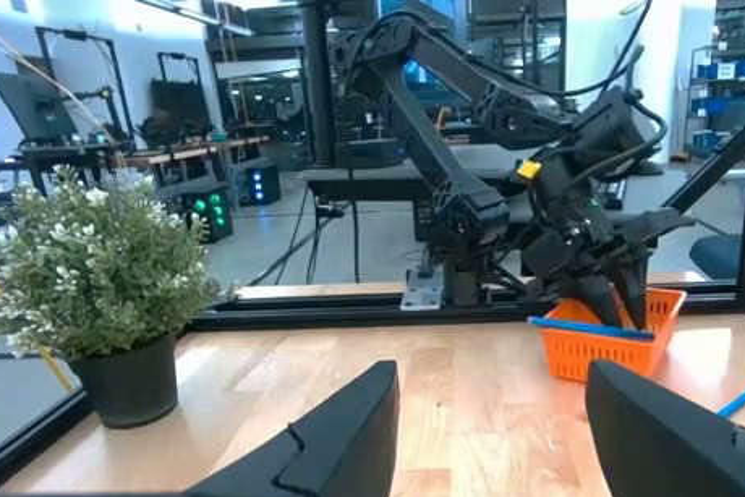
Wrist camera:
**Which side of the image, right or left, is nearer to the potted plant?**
left

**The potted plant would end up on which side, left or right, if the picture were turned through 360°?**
left

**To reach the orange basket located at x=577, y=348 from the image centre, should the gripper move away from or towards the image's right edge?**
towards

